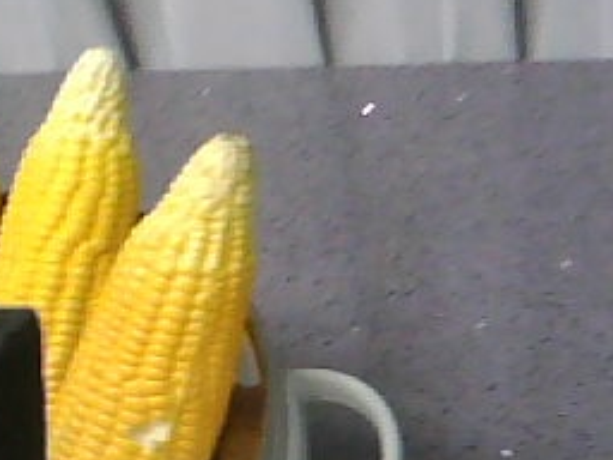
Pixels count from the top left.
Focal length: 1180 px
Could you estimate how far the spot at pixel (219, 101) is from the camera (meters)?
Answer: I'd say 0.759 meters.
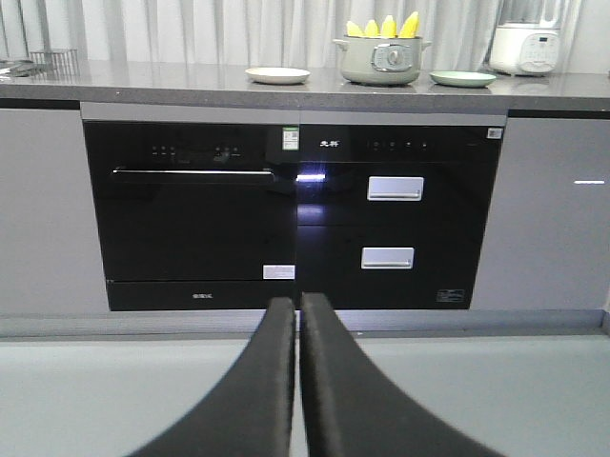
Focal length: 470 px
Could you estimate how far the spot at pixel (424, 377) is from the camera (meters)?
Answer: I'd say 1.442 meters.
